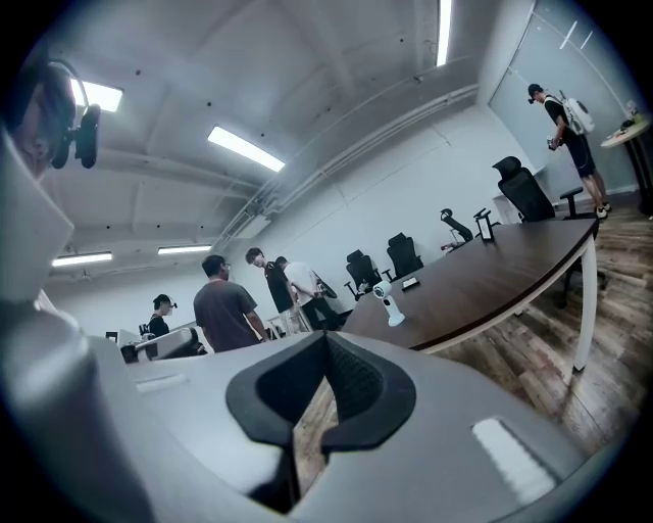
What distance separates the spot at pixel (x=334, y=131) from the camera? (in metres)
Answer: The spot at pixel (x=334, y=131) lies at roughly 2.73 m from the camera.
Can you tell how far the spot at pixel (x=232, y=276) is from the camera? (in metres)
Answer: From the lens, the spot at pixel (x=232, y=276) is about 4.88 m away.
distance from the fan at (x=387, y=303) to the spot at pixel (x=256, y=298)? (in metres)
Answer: Measured point to point, the fan at (x=387, y=303) and the spot at pixel (x=256, y=298) are 4.77 m apart.
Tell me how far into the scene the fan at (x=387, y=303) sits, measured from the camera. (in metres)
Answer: The fan at (x=387, y=303) appears at a camera distance of 0.59 m.
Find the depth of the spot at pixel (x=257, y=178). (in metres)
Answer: Seen from the camera, the spot at pixel (x=257, y=178) lies at a depth of 3.07 m.
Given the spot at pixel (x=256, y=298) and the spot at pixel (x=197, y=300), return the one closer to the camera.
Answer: Of the spot at pixel (x=256, y=298) and the spot at pixel (x=197, y=300), the shallower in depth is the spot at pixel (x=197, y=300).
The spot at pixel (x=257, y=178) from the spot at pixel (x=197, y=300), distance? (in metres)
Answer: The distance separating the spot at pixel (x=257, y=178) and the spot at pixel (x=197, y=300) is roughly 2.92 m.
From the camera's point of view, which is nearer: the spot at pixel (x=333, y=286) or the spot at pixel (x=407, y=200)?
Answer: Comparing how far the spot at pixel (x=333, y=286) and the spot at pixel (x=407, y=200) are from the camera, the nearer is the spot at pixel (x=407, y=200).
